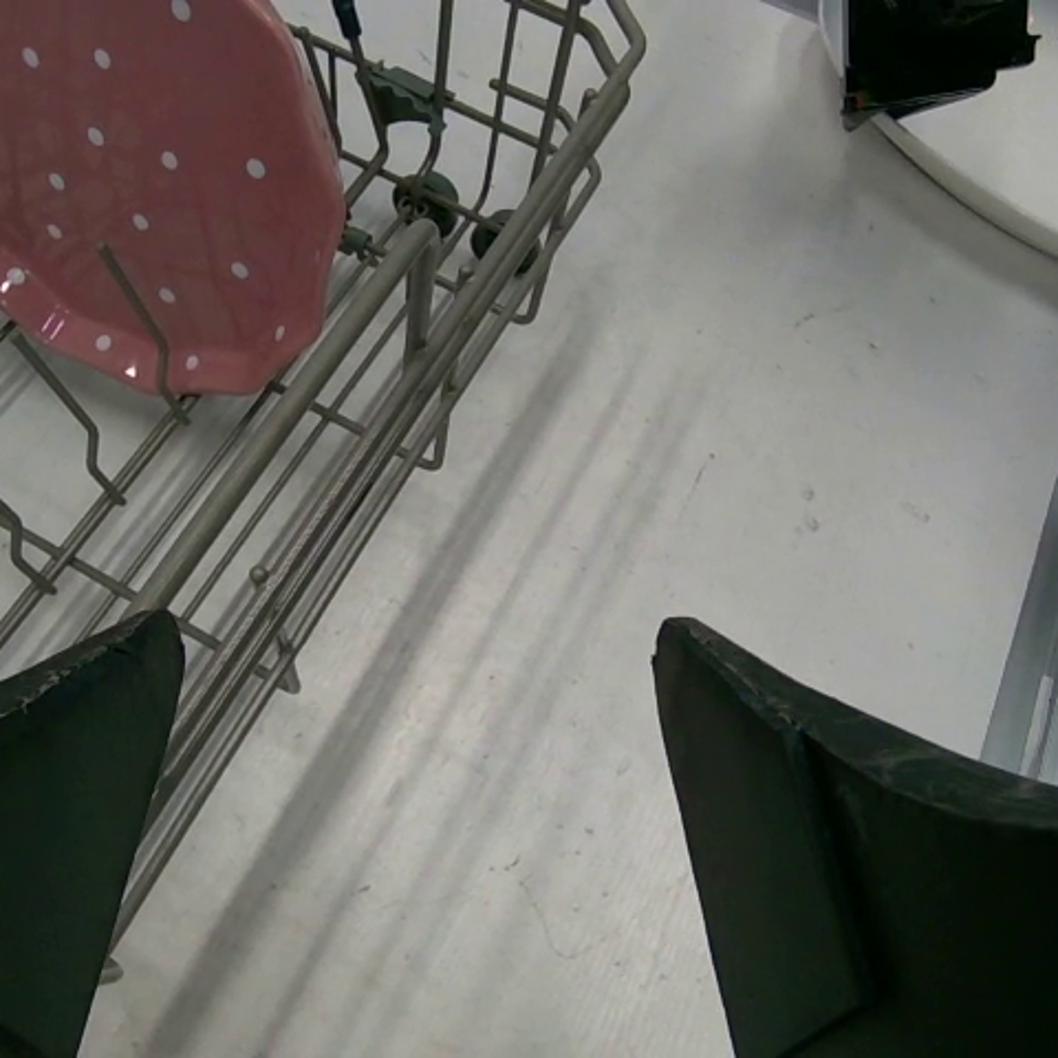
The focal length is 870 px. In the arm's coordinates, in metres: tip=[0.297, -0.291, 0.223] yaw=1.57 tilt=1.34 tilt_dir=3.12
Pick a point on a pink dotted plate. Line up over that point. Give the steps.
Pink dotted plate: pixel (155, 131)
Going straight down, the gripper lands at: (396, 815)
Gap right in the picture ≈ -0.089 m
Gap up in the picture ≈ 0.201 m
Picture right, in the arm's axes = (cos(yaw), sin(yaw)) = (cos(1.57), sin(1.57)) = (0.001, 1.000)
Picture up, in the arm's axes = (-sin(yaw), cos(yaw)) = (-1.000, 0.001)
Move = gap right · picture right + gap up · picture up = -0.089 · (0.001, 1.000) + 0.201 · (-1.000, 0.001) = (-0.201, -0.089) m
Target = tip + move = (0.297, -0.291) + (-0.201, -0.089) = (0.096, -0.380) m
Distance to move = √((-0.201)² + (-0.089)²) = 0.220 m
Lined up to begin with (within 0.02 m)? 0.220 ≥ 0.02, so no
